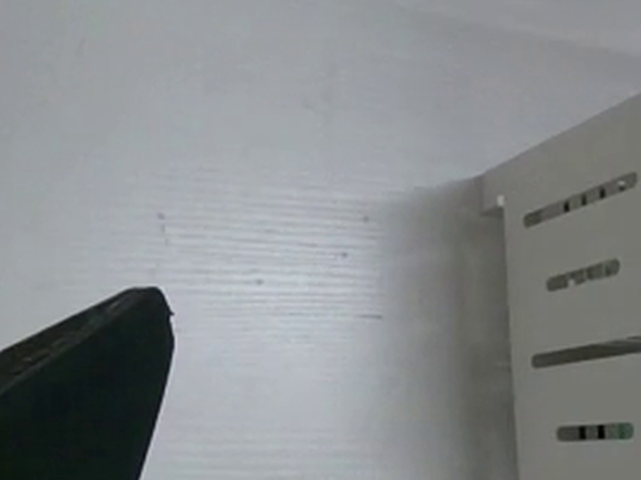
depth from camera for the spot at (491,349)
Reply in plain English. I'd say 430 mm.
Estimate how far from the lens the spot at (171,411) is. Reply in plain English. Depth: 376 mm.
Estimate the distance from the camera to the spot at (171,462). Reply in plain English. Close to 372 mm.
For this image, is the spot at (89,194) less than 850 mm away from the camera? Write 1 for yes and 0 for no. 1
